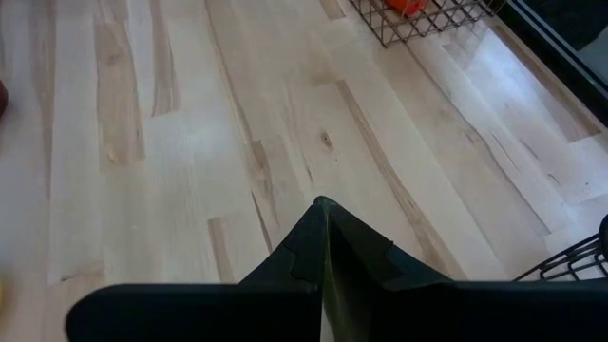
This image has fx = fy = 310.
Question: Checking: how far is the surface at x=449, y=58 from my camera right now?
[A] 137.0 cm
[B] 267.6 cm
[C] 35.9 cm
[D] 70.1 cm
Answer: C

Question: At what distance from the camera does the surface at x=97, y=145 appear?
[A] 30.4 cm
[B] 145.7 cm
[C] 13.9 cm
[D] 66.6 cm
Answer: A

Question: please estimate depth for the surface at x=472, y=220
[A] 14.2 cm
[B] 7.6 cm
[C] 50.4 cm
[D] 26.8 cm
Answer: D

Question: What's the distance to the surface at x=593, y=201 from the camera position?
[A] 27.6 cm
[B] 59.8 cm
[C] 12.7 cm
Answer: A

